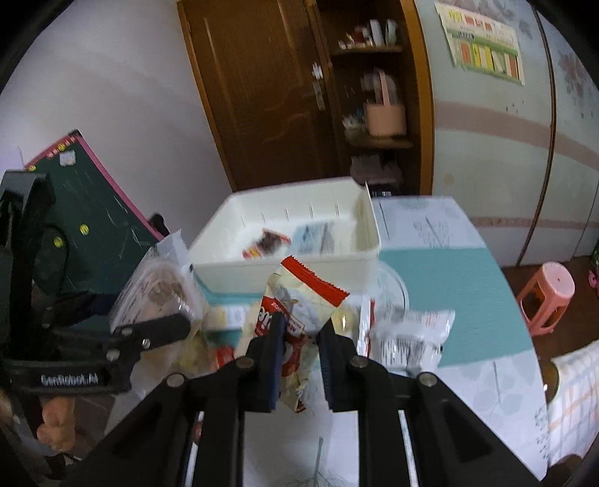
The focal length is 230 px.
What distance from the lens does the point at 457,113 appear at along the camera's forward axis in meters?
0.593

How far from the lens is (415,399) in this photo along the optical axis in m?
0.058

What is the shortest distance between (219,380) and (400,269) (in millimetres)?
357

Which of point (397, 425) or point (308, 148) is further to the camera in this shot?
point (308, 148)

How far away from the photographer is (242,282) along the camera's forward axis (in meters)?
0.359

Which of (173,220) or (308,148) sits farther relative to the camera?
(308,148)

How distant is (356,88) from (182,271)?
1.457m

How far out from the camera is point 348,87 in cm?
108.3

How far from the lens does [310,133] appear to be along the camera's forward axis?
1.364 meters

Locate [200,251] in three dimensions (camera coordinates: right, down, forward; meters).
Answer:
(-0.185, -0.011, 0.399)

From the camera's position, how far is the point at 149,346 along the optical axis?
4.02 inches

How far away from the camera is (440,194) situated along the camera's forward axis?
2.775ft

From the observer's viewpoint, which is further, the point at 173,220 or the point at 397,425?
the point at 173,220

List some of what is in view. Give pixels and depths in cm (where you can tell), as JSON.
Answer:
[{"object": "silver packet", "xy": [407, 333], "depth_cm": 21.9}, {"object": "pink stool", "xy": [546, 292]}, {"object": "clear packet", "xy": [157, 292]}, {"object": "green chalkboard", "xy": [93, 224]}]

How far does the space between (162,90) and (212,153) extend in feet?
2.070

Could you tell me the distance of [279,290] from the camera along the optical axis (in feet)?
0.423

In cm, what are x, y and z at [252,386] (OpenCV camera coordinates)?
(-1.6, 4.4, 6.9)

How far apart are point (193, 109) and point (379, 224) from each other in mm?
1465
